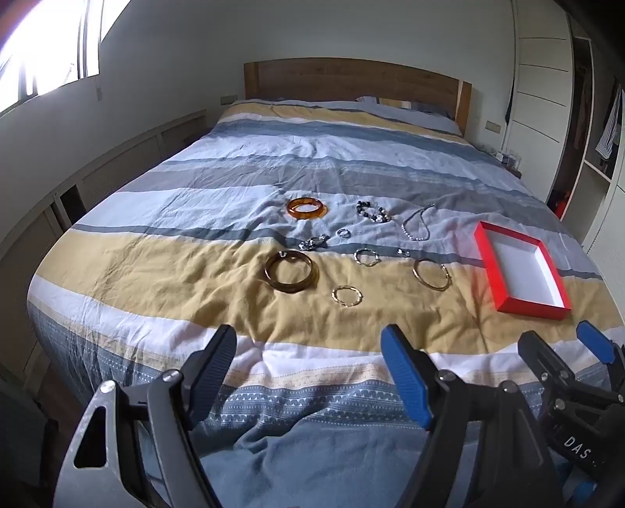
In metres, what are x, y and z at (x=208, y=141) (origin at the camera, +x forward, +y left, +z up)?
(0.971, 0.482, 0.583)

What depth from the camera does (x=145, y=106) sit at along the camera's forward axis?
1064 millimetres

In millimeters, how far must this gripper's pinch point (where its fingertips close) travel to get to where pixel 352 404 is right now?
121

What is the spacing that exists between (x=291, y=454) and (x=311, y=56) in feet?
6.99

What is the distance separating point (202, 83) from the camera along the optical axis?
1552mm

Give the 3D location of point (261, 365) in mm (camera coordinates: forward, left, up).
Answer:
(252, 54, -117)

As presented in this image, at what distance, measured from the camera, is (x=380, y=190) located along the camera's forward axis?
0.56 m

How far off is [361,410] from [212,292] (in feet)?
0.80

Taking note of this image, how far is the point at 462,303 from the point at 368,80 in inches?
72.60

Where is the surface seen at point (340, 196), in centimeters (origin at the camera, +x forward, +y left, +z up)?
(52.4, -7.1, 14.9)

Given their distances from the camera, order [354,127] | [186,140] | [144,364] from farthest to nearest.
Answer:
[186,140] → [354,127] → [144,364]

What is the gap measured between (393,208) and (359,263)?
7.89 inches

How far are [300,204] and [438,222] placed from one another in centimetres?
30.7

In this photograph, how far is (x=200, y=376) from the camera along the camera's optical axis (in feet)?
0.24

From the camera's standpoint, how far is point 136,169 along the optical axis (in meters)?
1.19

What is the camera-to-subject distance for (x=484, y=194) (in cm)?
58.5

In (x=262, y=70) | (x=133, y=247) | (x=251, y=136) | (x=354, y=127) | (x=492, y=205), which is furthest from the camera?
(x=262, y=70)

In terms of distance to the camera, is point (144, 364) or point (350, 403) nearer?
point (350, 403)

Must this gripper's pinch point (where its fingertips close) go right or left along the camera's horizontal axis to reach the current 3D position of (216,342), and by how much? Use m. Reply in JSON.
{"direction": "left", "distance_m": 0.039}

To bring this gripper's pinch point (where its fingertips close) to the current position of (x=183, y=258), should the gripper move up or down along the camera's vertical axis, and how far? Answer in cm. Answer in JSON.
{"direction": "up", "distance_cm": 4.2}

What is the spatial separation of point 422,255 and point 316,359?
0.26 metres

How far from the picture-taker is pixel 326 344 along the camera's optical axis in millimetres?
269

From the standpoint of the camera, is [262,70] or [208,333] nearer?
[208,333]

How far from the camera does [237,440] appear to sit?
7.36 inches

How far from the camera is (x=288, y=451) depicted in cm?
15.7

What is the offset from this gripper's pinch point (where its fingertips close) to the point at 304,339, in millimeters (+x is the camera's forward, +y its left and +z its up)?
(144, 6, -56)

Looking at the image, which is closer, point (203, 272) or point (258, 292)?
point (258, 292)
